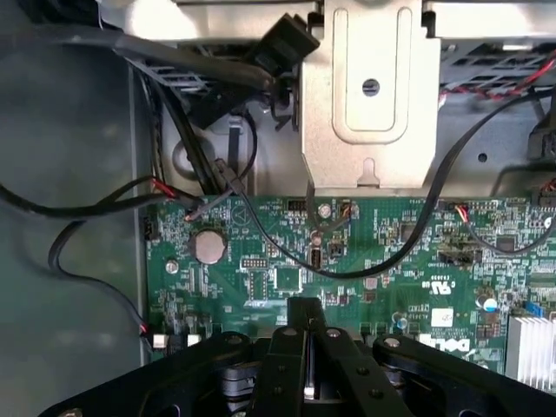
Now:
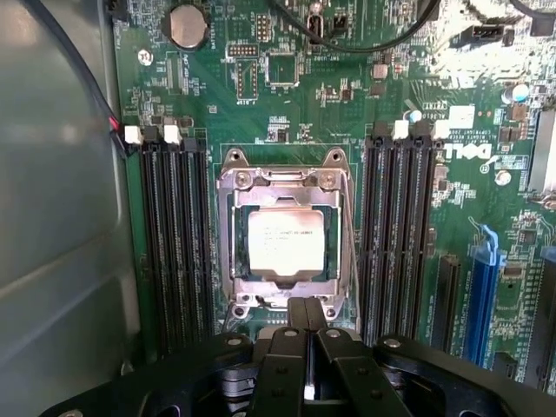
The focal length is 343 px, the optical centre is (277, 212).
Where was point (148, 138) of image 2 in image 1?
[172, 341]
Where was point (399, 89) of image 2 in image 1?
[387, 296]
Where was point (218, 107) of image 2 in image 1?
[232, 307]
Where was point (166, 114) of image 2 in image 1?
[187, 311]
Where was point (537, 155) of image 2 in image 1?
[509, 350]
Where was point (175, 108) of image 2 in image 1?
[196, 307]
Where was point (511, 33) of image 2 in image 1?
[479, 253]
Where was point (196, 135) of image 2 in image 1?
[213, 329]
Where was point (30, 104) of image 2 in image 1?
[85, 364]
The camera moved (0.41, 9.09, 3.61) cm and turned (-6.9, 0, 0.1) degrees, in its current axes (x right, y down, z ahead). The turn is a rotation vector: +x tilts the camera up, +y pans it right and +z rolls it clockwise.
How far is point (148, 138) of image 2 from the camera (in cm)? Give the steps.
Same point in image 1: (172, 341)
Lens distortion: small
Corrected for the turn = (172, 341) rotated by (6.9, 0, -0.1) degrees = (176, 296)
Disparity in y = 296 - 138 = 158 px
Pixels from centre = 296 - 212 = 84 px
Depth = (focal length * move down - pixels from centre * move ahead) / disparity = (343 * 9.09 - 84 * 3.61) / 158 = (3117.87 - 303.24) / 158 = 2814.63 / 158 = 17.8 cm
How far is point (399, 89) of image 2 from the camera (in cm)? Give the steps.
Same point in image 1: (387, 296)
Lens distortion: small
Corrected for the turn = (387, 296) rotated by (6.9, 0, -0.1) degrees = (385, 253)
Disparity in y = 253 - 89 = 164 px
Pixels from centre = 253 - 212 = 41 px
Depth = (focal length * move down - pixels from centre * move ahead) / disparity = (343 * 9.09 - 41 * 3.61) / 164 = (3117.87 - 148.01) / 164 = 2969.86 / 164 = 18.1 cm
